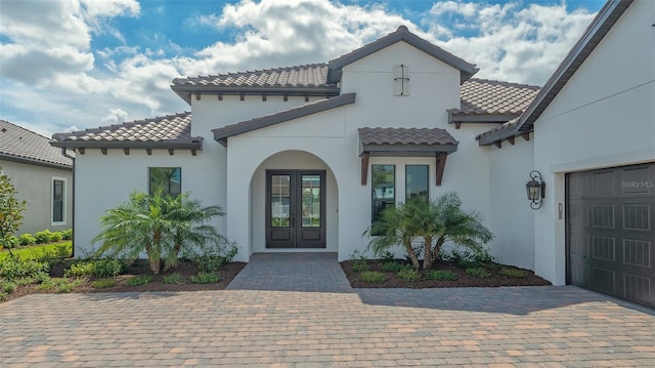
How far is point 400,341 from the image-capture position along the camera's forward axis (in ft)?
15.3

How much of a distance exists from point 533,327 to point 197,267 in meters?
7.01

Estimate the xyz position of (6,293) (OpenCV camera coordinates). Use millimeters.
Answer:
(-5856, 1999, 6957)

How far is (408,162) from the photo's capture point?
10312 millimetres

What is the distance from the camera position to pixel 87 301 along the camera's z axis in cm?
654

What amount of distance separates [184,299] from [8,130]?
15.7m

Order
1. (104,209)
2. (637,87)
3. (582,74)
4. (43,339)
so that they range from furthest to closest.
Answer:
(104,209) > (582,74) > (637,87) > (43,339)

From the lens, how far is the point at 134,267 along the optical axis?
9234 mm

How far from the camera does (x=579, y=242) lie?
23.9 feet

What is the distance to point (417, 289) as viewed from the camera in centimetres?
725

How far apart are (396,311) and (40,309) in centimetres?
568

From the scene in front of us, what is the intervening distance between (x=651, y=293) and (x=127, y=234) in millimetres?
9387

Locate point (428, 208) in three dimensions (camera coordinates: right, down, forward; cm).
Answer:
(224, 55, 847)

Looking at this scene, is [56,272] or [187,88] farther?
[187,88]

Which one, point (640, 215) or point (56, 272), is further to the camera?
point (56, 272)

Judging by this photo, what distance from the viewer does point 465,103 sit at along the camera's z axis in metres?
11.3

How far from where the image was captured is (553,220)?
764 cm

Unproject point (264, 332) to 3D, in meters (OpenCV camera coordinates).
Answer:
(-0.83, 1.95, 5.00)

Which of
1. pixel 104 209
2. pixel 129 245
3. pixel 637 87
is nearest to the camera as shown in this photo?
pixel 637 87

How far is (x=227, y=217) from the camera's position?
1006cm

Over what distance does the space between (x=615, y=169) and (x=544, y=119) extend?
1.91m

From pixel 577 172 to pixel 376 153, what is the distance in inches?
172

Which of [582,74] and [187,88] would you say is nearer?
[582,74]
